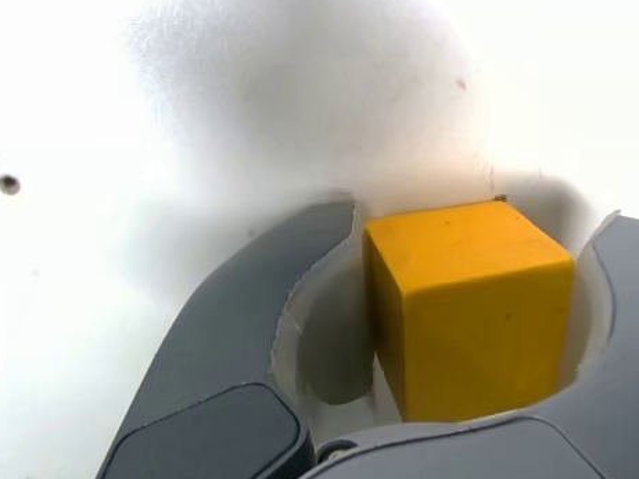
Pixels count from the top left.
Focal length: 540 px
Question: Point (219, 132) is how far from the camera?
Answer: approximately 13.0 cm

Question: So how far away from us is point (451, 220) in this picture?
Answer: approximately 12.9 cm

Question: Work out how far point (580, 49) is from the camera's viewpoint.
Answer: approximately 13.3 cm

